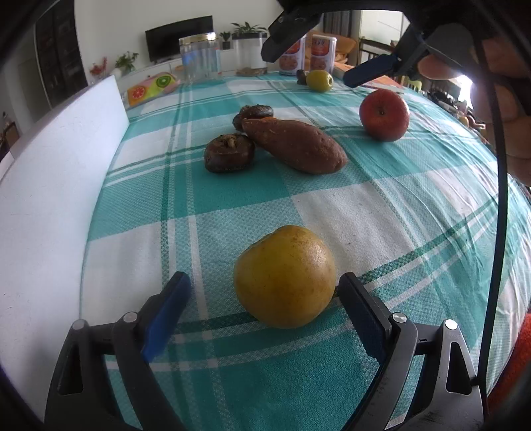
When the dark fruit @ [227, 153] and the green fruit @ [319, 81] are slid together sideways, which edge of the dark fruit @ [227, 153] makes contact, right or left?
right
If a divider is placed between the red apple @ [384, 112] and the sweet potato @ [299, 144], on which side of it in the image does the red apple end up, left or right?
right
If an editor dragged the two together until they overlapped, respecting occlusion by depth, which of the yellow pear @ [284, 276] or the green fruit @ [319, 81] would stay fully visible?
the yellow pear
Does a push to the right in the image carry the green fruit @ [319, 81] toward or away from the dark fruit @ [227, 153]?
away from
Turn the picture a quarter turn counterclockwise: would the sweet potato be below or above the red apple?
below
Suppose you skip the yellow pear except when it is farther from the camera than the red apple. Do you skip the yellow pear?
yes
